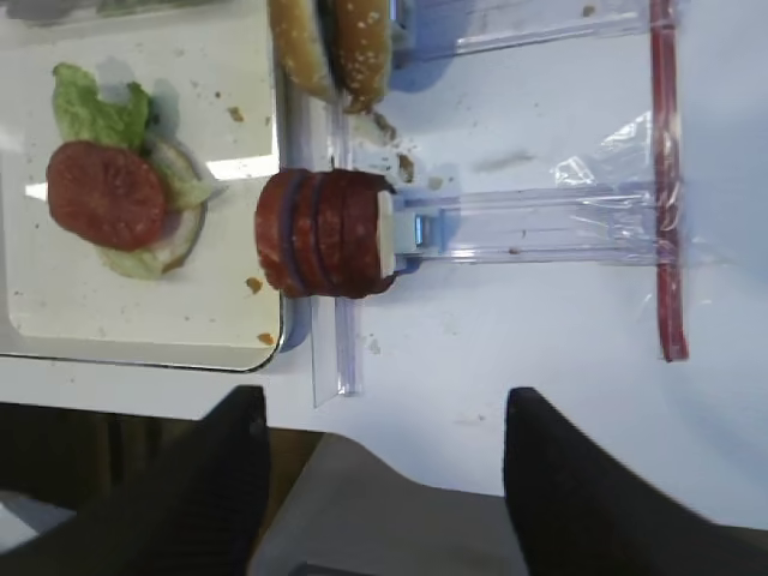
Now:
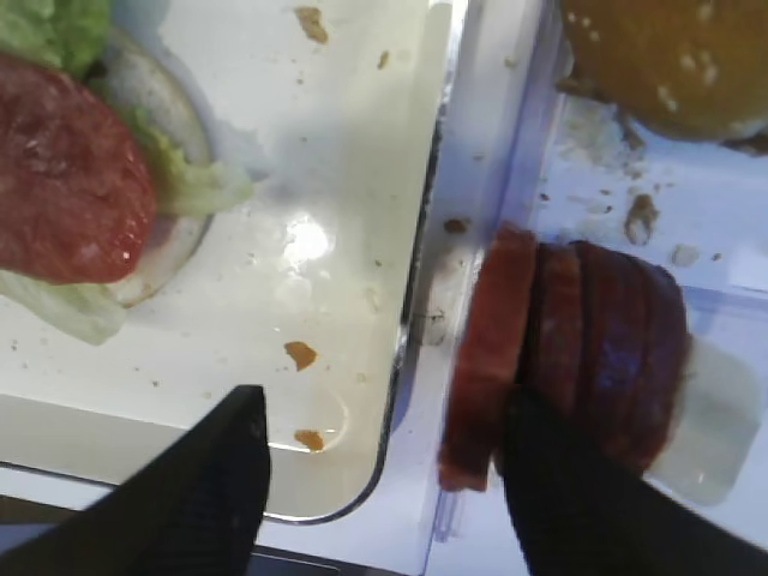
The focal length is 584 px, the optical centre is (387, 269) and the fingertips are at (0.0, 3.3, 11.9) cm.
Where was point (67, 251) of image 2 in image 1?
[131, 229]
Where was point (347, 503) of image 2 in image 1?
[268, 356]
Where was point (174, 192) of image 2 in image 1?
[176, 197]
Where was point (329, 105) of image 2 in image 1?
[248, 148]
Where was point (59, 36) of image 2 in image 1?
[126, 136]
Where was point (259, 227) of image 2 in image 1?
[227, 217]
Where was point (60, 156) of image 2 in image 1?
[126, 185]
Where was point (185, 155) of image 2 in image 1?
[178, 178]
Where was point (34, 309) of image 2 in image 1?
[121, 269]
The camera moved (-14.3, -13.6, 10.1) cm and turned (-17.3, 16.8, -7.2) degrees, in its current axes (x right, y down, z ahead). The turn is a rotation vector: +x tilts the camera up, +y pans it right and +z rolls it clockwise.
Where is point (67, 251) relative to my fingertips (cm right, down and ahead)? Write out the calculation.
In image 1: (131, 229)
Lens distortion: small
With the camera's turn undone = (131, 229) rotated by (17.3, -16.8, 7.2) degrees = (-127, -45)
Shift in y = -45 - 251 = -296 px
Pixels from centre = -45 - 269 = -314 px
Depth = (focal length · move down - pixels from centre · move ahead) / shift = (584 · (-13.6) - (-314) · 10.1) / (-296) = (-7942.4 - (-3171.4)) / (-296) = -4771 / (-296) = 16.1 cm
Right of the camera = (x - centre x) · depth / focal length = (67 - 387) · 16.1 / 584 = -8.8 cm
Down from the camera = (y - centre y) · depth / focal length = (251 - 269) · 16.1 / 584 = -0.5 cm
From the fingertips = (right, down, depth) - fingertips = (-8.8, -0.5, 16.1) - (0.0, 3.3, 11.9) = (-8.8, -3.8, 4.2) cm
Would closing now pinch that exact spot? no
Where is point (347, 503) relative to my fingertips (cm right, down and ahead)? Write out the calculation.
In image 1: (268, 356)
Lens distortion: small
With the camera's turn undone = (268, 356) rotated by (17.3, -16.8, 7.2) degrees = (71, 148)
Shift in y = 148 - 503 = -355 px
Pixels from centre = 148 - 269 = -121 px
Depth = (focal length · move down - pixels from centre · move ahead) / shift = (584 · (-13.6) - (-121) · 10.1) / (-355) = (-7942.4 - (-1222.1)) / (-355) = -6720.3 / (-355) = 18.9 cm
Right of the camera = (x - centre x) · depth / focal length = (347 - 387) · 18.9 / 584 = -1.3 cm
Down from the camera = (y - centre y) · depth / focal length = (503 - 269) · 18.9 / 584 = 7.6 cm
From the fingertips = (right, down, depth) - fingertips = (-1.3, 7.6, 18.9) - (0.0, 3.3, 11.9) = (-1.3, 4.3, 7.0) cm
Would closing now pinch that exact spot? no
